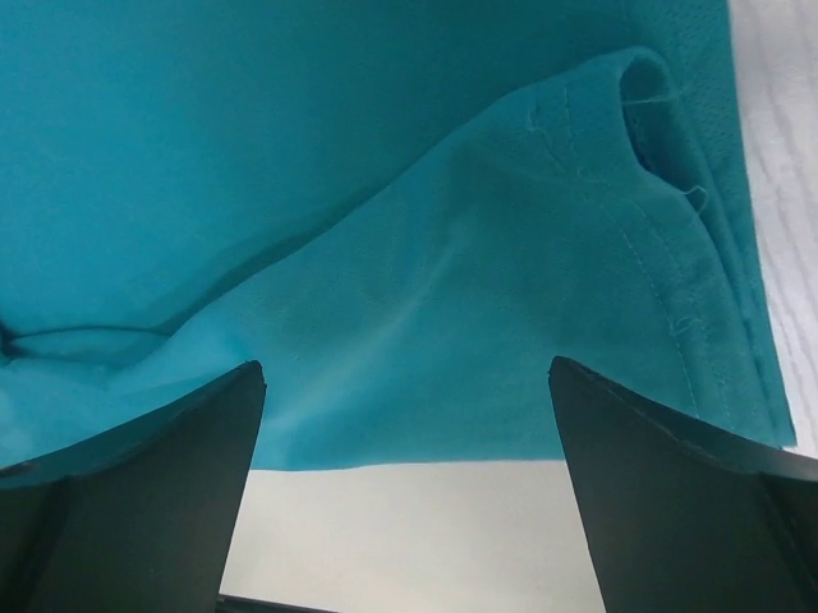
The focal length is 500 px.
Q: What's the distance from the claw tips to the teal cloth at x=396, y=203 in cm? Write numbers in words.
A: Five centimetres
